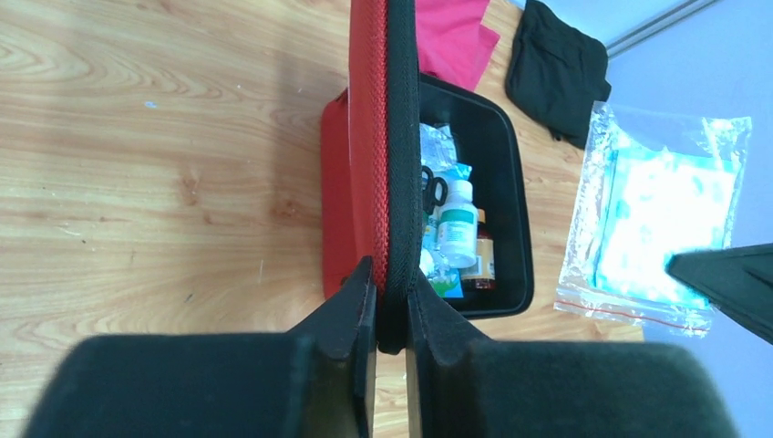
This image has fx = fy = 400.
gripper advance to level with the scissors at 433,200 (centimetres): 22.8
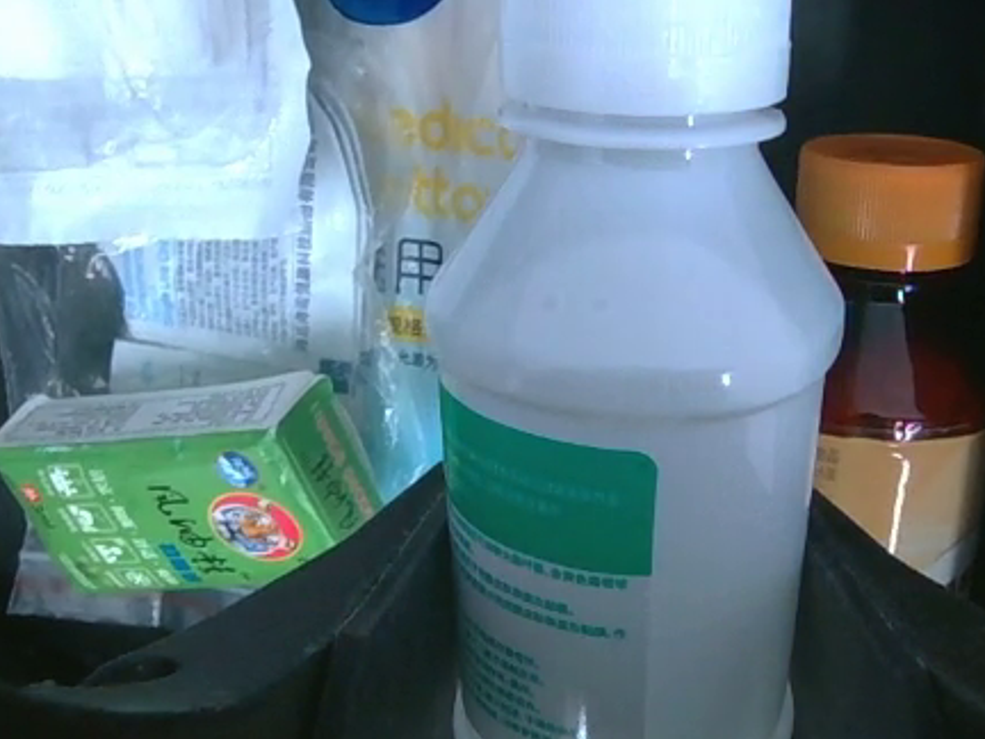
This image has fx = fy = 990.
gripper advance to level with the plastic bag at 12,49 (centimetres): 3.6
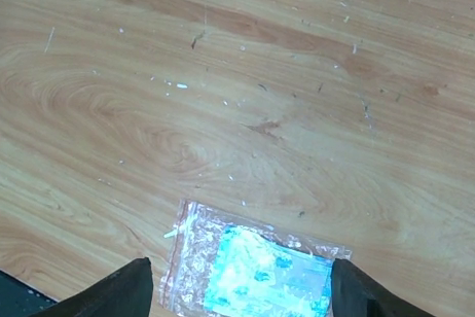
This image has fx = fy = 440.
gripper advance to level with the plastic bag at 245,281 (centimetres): 8.9
